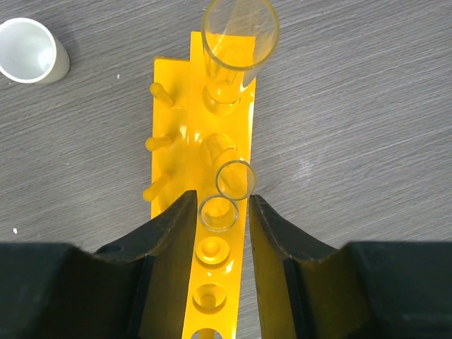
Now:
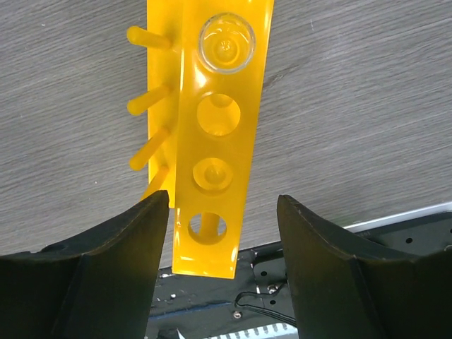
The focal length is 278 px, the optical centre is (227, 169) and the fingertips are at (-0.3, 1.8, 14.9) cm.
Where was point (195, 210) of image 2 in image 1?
[196, 328]
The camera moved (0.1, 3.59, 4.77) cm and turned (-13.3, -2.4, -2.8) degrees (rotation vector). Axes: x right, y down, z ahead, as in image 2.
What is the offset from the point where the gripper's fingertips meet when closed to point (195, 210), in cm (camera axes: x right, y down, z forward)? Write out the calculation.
Match in image 1: (196, 328)
Lens distortion: small
Corrected for the turn = (196, 328) rotated by (13.3, 2.4, 2.8) degrees = (205, 250)
Shift in y = 250 - 210 = 40 px
Pixels from centre = 250 - 169 = 81 px
Depth = (focal length * move down - pixels from centre * move ahead) / shift = (278 * 3.59 - 81 * 4.77) / 40 = (998.02 - 386.37) / 40 = 611.65 / 40 = 15.3 cm
Right of the camera = (x - centre x) * depth / focal length = (195 - 227) * 15.3 / 278 = -1.8 cm
Down from the camera = (y - centre y) * depth / focal length = (210 - 169) * 15.3 / 278 = 2.3 cm
Offset = (right, down, depth) - fingertips = (-1.8, 2.3, 15.3) - (-0.3, 1.8, 14.9) = (-1.5, 0.5, 0.4) cm
Between the fingers? yes
